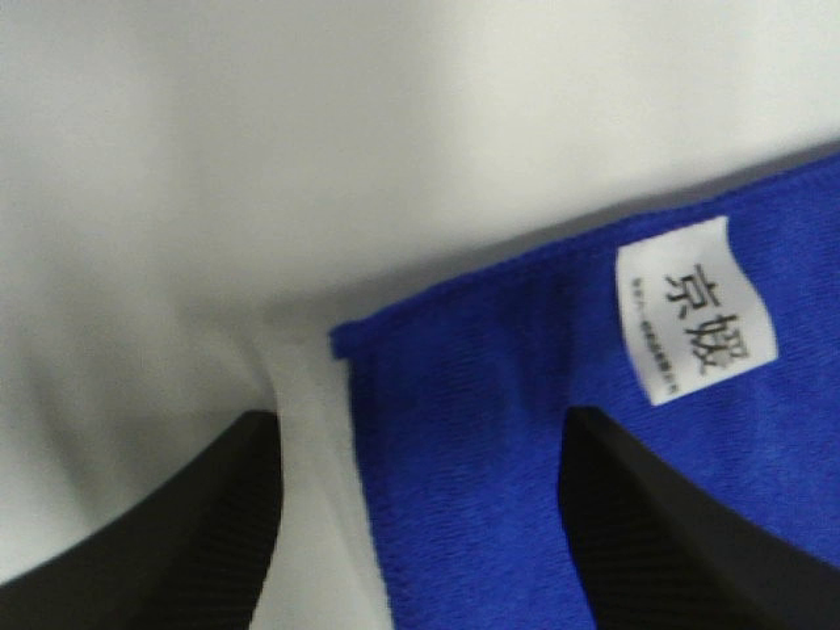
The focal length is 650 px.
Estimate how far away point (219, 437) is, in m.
0.103
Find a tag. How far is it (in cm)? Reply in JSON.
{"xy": [696, 322], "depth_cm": 13.1}
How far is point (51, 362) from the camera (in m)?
0.111
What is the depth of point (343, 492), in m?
0.134
